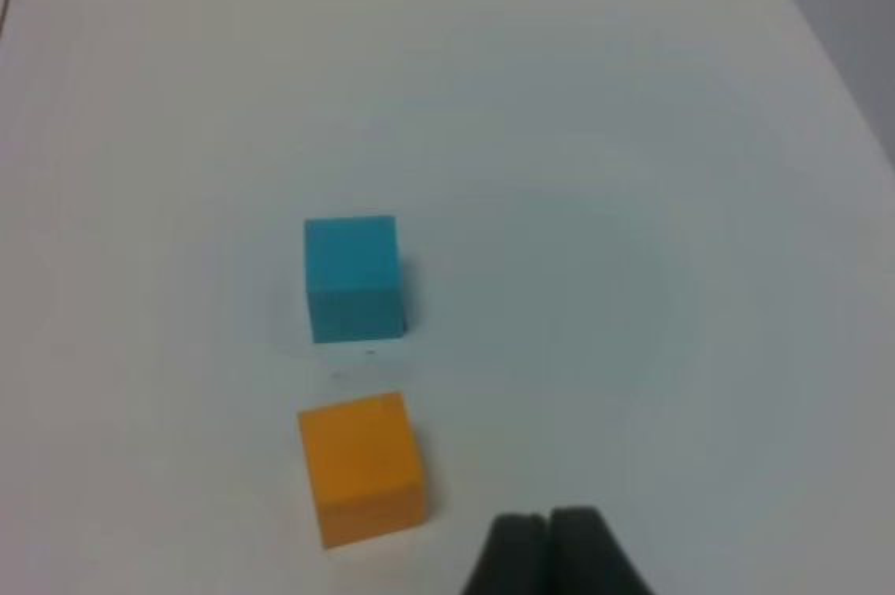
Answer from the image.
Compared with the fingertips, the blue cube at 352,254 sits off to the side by 62 mm left.
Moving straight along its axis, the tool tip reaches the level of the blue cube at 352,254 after 302 mm.
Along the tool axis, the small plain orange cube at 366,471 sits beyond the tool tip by 208 mm.
